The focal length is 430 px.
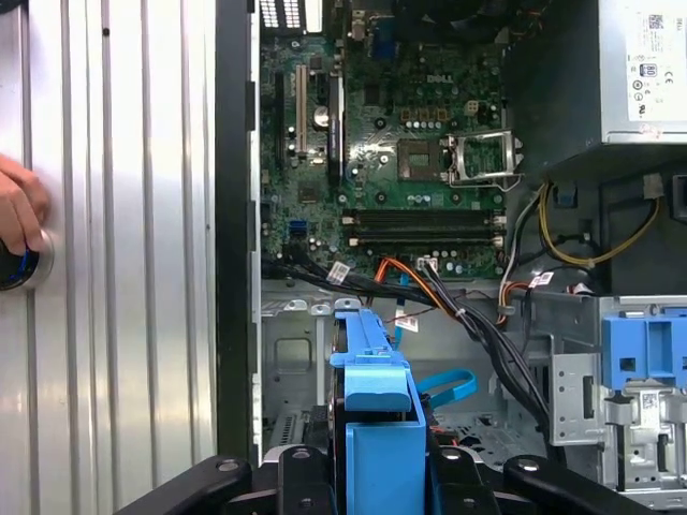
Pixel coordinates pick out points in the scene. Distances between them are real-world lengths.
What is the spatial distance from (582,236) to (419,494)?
1.333ft

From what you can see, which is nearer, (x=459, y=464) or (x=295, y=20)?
(x=459, y=464)

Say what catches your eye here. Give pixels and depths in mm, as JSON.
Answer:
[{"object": "disk", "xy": [376, 424], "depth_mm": 117}]

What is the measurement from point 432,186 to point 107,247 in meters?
0.33

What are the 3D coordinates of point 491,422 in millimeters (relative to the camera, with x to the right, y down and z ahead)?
(154, 164, 434)

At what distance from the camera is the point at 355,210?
1.334 ft

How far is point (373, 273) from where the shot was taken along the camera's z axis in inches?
16.44

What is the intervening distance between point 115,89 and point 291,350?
0.32 meters

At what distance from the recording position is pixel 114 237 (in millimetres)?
430

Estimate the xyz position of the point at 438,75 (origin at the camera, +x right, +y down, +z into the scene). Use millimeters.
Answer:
(98, -189, 428)

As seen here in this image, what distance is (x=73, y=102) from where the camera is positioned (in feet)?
1.42

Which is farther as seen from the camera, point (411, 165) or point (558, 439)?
point (411, 165)

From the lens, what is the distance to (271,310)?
282 mm

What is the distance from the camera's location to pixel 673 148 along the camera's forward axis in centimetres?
30.0

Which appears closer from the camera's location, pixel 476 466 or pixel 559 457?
pixel 476 466

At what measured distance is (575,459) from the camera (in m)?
0.31

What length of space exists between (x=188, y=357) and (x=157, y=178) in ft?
0.61

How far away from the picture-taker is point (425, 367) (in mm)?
440
